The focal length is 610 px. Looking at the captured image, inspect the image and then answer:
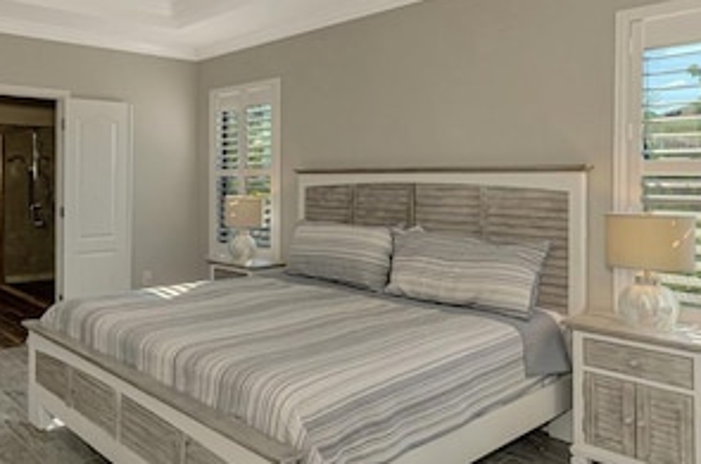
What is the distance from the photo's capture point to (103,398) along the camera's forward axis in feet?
9.08

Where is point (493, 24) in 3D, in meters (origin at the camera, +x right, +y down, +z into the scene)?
(0.83, -1.29, 3.96)

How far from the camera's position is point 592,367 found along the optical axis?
10.9 ft

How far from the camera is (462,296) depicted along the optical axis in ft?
11.7

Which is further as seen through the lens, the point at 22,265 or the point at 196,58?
the point at 22,265

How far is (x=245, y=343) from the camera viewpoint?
263 centimetres

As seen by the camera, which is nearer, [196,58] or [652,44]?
[652,44]

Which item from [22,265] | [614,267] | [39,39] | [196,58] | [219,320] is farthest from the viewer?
[22,265]

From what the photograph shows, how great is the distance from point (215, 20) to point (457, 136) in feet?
7.27

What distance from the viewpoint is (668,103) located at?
3.45 meters

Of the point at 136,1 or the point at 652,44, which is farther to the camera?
the point at 136,1

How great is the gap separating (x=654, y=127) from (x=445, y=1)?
1477mm

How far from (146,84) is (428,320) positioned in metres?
3.79

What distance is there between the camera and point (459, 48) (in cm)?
412

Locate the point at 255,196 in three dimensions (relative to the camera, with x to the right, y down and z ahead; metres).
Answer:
(-0.87, -0.32, 5.31)

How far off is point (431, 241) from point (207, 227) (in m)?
2.96

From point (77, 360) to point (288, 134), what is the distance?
9.36ft

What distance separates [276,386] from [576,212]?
2.18 m

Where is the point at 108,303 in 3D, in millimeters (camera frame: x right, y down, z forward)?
(-1317, 387, 3153)

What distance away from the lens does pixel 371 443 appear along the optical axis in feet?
7.69

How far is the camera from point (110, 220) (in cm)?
534

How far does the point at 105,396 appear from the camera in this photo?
275 centimetres

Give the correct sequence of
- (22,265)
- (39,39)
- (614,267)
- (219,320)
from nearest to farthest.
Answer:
(219,320) → (614,267) → (39,39) → (22,265)
